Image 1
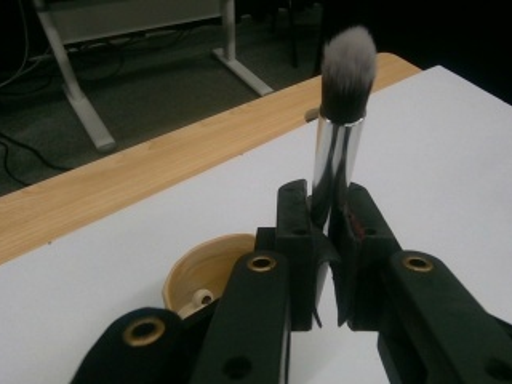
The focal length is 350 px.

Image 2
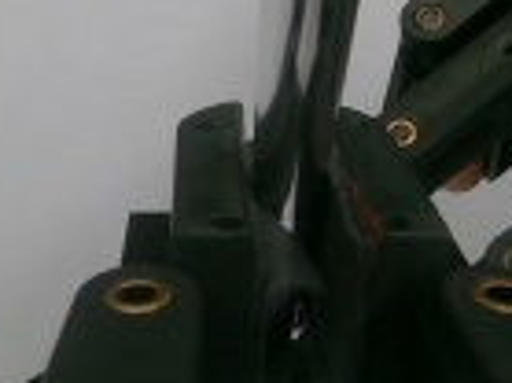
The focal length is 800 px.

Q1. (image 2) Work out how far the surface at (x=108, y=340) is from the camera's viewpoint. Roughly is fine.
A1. The surface at (x=108, y=340) sits 7 centimeters from the camera.

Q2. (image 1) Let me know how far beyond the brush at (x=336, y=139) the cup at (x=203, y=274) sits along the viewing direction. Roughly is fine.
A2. Behind the brush at (x=336, y=139), at a greater camera distance, sits the cup at (x=203, y=274), by 17 centimeters.

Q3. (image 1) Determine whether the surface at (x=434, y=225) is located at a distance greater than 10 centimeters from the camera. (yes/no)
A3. Yes.

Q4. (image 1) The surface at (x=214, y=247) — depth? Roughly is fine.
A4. The camera sees the surface at (x=214, y=247) at a depth of 23 centimeters.

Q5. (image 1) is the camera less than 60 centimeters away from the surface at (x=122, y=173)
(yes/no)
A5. Yes.

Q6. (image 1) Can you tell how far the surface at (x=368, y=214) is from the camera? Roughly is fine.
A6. The depth at the surface at (x=368, y=214) is 9 centimeters.

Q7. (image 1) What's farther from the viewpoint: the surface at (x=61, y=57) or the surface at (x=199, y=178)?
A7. Measured from the camera, the farther of the surface at (x=61, y=57) and the surface at (x=199, y=178) is the surface at (x=61, y=57).

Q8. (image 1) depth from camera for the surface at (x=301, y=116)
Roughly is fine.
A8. The distance from the camera to the surface at (x=301, y=116) comes out to 48 centimeters.

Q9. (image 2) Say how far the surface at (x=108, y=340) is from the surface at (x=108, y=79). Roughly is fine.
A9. The Euclidean distance from the surface at (x=108, y=340) to the surface at (x=108, y=79) measures 25 centimeters.

